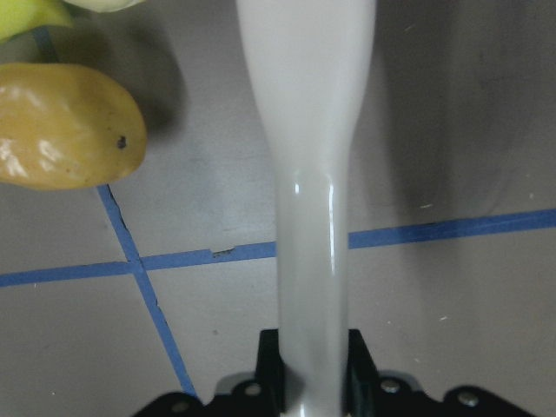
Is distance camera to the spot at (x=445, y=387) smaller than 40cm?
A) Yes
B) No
A
